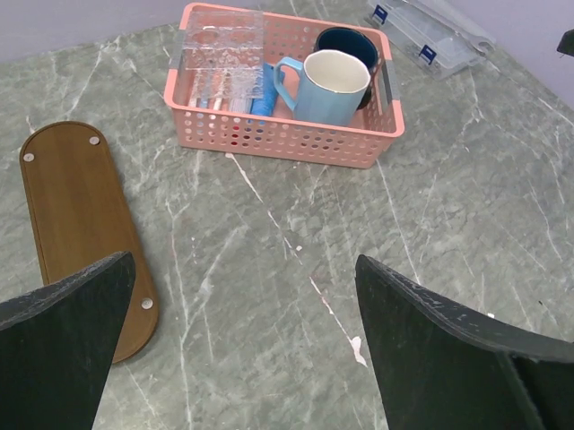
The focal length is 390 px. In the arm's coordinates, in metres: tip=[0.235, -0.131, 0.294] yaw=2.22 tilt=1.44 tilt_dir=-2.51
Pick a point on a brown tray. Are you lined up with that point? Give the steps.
Brown tray: at (82, 215)
Going straight down, the gripper lands at: (214, 380)
Offset right in the image ≈ -0.160 m
Offset up in the image ≈ 0.161 m
Image right, in the arm's axes = (cos(yaw), sin(yaw)) = (cos(2.22), sin(2.22)) = (-0.605, 0.797)
Image up, in the arm's axes = (-sin(yaw), cos(yaw)) = (-0.797, -0.605)
Move = offset right × image right + offset up × image up = -0.160 × (-0.605, 0.797) + 0.161 × (-0.797, -0.605) = (-0.032, -0.225) m
Goal = tip + move = (0.235, -0.131) + (-0.032, -0.225) = (0.203, -0.356) m
Length of the move = √((-0.032)² + (-0.225)²) = 0.227 m
Lined up (within 0.02 m)? 0.227 ≥ 0.02, so no
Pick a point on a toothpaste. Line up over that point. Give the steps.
Toothpaste: at (268, 94)
Going straight down, the gripper lands at: (214, 380)
Offset right in the image ≈ 0.048 m
Offset up in the image ≈ 0.377 m
Image right, in the arm's axes = (cos(yaw), sin(yaw)) = (cos(2.22), sin(2.22)) = (-0.605, 0.797)
Image up, in the arm's axes = (-sin(yaw), cos(yaw)) = (-0.797, -0.605)
Move = offset right × image right + offset up × image up = 0.048 × (-0.605, 0.797) + 0.377 × (-0.797, -0.605) = (-0.330, -0.190) m
Goal = tip + move = (0.235, -0.131) + (-0.330, -0.190) = (-0.095, -0.321) m
Length of the move = √((-0.330)² + (-0.190)²) = 0.381 m
Lined up before moving (within 0.02 m)? 0.381 ≥ 0.02, so no
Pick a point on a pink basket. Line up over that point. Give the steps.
Pink basket: at (283, 143)
Going straight down, the gripper lands at: (214, 380)
Offset right in the image ≈ 0.067 m
Offset up in the image ≈ 0.282 m
Image right, in the arm's axes = (cos(yaw), sin(yaw)) = (cos(2.22), sin(2.22)) = (-0.605, 0.797)
Image up, in the arm's axes = (-sin(yaw), cos(yaw)) = (-0.797, -0.605)
Move = offset right × image right + offset up × image up = 0.067 × (-0.605, 0.797) + 0.282 × (-0.797, -0.605) = (-0.265, -0.117) m
Goal = tip + move = (0.235, -0.131) + (-0.265, -0.117) = (-0.030, -0.248) m
Length of the move = √((-0.265)² + (-0.117)²) = 0.290 m
Lined up before moving (within 0.02 m)? 0.290 ≥ 0.02, so no
